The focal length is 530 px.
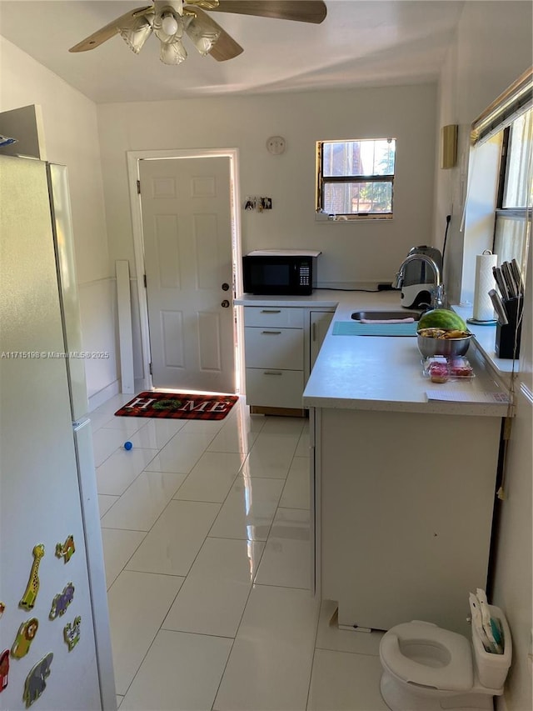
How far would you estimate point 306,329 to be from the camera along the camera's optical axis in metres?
3.69

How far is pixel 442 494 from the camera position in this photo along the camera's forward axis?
1.75 meters

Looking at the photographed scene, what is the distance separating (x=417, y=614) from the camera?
1841mm

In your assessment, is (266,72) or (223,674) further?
(266,72)

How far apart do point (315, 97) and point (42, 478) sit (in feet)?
11.8

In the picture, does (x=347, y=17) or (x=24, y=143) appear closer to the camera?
(x=24, y=143)

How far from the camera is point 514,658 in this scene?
1.42m

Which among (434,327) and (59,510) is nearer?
(59,510)

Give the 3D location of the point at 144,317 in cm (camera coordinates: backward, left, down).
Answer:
(-454, 105, -32)

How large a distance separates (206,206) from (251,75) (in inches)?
40.2

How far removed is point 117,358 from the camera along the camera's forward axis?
15.1 ft

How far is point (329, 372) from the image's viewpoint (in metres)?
2.03

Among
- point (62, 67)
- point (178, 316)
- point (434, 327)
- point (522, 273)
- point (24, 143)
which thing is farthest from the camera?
point (178, 316)

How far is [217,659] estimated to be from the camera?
1.79 metres

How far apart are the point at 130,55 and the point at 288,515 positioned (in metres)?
3.01

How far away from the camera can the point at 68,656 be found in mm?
1273

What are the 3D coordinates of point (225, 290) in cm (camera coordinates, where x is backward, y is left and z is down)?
(-433, 34, -53)

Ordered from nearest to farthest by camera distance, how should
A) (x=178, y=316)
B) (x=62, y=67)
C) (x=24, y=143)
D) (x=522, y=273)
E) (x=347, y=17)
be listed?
(x=24, y=143) → (x=522, y=273) → (x=347, y=17) → (x=62, y=67) → (x=178, y=316)

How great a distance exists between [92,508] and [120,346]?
331cm

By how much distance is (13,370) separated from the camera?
1.05 metres

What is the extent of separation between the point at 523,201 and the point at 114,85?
3082mm

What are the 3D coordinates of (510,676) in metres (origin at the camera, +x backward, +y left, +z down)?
(-1.44, -0.67, 0.87)

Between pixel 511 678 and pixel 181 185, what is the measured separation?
3832mm
